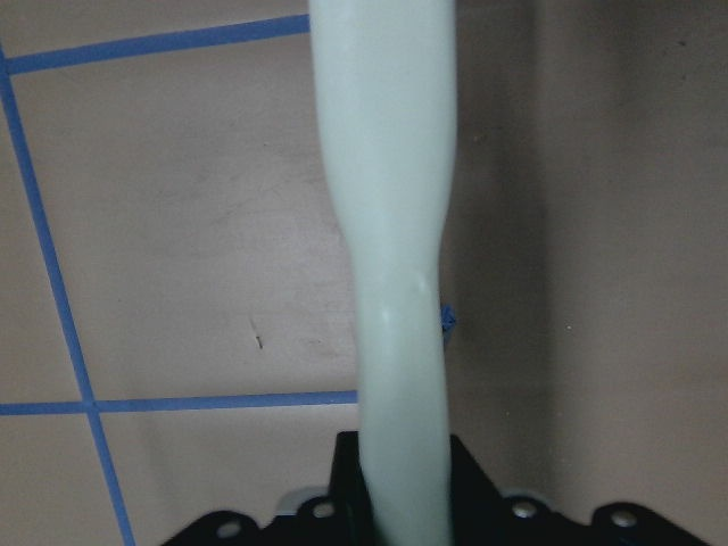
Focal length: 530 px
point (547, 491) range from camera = 372 millimeters
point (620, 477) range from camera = 362 millimeters
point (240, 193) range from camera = 335 millimeters
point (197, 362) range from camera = 375 millimeters
